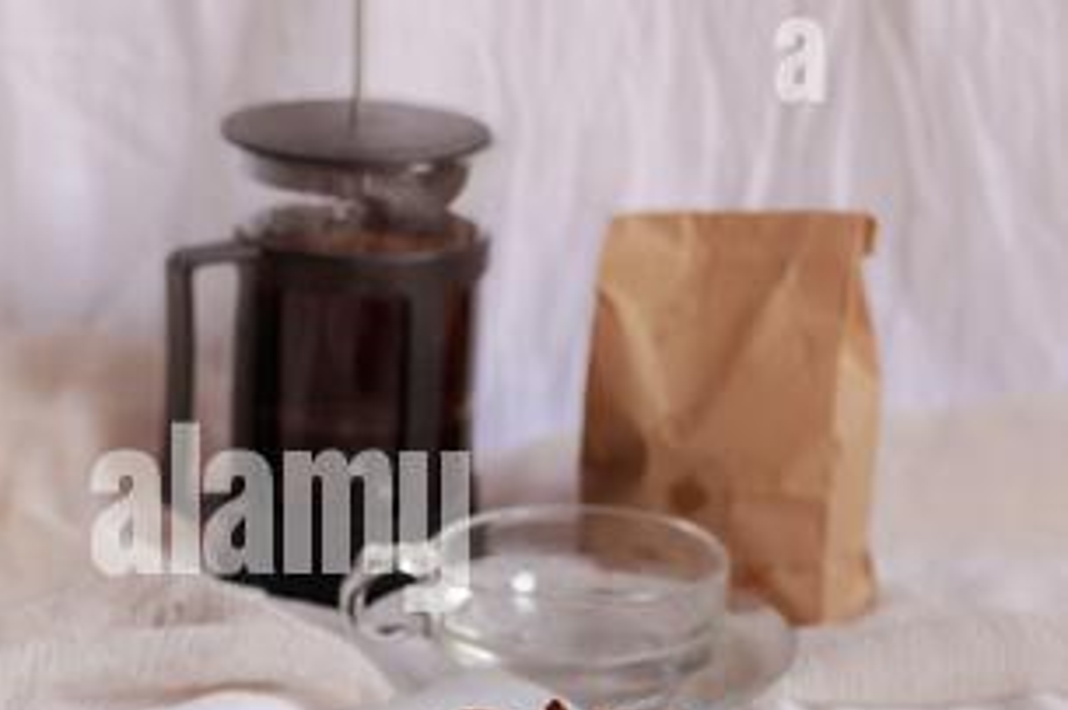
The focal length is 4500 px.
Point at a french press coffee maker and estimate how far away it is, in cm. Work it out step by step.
Pixel: (341, 313)
Edge pixels: (292, 596), (376, 103)
Apparent size = √((376 − 292)² + (596 − 103)²) = 500 px
Real size ≈ 19.5 cm
Distance = focal length × real size / apparent size = 4500 × 19.5 / 500 = 175.5 cm
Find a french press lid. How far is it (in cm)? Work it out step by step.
Pixel: (362, 152)
Edge pixels: (222, 131), (463, 166)
Apparent size = √((463 − 222)² + (166 − 131)²) = 244 px
Real size ≈ 9.4 cm
Distance = focal length × real size / apparent size = 4500 × 9.4 / 244 = 173.4 cm
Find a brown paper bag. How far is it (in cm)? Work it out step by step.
Pixel: (744, 393)
Edge pixels: (688, 215), (810, 620)
Apparent size = √((810 − 688)² + (620 − 215)²) = 423 px
Real size ≈ 16.5 cm
Distance = focal length × real size / apparent size = 4500 × 16.5 / 423 = 175.5 cm
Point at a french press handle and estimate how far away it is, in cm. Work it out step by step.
Pixel: (187, 337)
Edge pixels: (166, 498), (204, 246)
Apparent size = √((204 − 166)² + (498 − 246)²) = 255 px
Real size ≈ 10.1 cm
Distance = focal length × real size / apparent size = 4500 × 10.1 / 255 = 178.2 cm
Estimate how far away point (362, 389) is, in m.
1.75
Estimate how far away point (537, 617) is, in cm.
169.0
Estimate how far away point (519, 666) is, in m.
1.65
